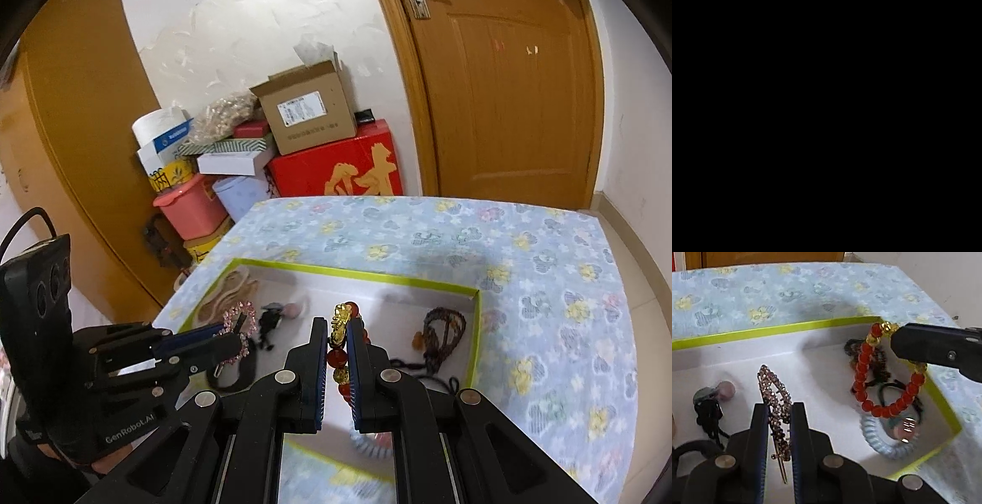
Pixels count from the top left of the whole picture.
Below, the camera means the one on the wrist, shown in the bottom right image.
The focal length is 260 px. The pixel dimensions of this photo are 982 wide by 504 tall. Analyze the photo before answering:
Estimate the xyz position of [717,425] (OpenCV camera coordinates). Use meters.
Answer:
(-0.079, 0.036, 0.175)

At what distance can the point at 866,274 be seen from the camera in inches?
15.98

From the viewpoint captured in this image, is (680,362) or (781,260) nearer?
(680,362)

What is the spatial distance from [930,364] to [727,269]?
0.298 m

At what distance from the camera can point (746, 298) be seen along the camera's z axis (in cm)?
29.0

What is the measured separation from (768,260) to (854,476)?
113.9 centimetres

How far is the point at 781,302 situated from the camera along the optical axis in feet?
0.985

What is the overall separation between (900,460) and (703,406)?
0.162 metres

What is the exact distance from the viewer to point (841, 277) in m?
0.376

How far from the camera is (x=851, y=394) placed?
0.236 meters

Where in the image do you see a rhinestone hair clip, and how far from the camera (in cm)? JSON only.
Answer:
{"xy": [774, 391], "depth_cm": 15.4}

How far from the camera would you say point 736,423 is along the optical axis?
18.8 cm

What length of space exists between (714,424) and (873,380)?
14.6 centimetres

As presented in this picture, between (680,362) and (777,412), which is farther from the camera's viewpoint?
(680,362)

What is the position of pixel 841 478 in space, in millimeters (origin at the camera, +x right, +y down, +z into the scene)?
(5, 32, 77)

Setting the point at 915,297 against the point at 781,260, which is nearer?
the point at 915,297

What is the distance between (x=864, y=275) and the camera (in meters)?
0.401

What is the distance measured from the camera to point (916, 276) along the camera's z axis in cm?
123.9

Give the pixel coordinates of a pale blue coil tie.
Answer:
[890, 442]
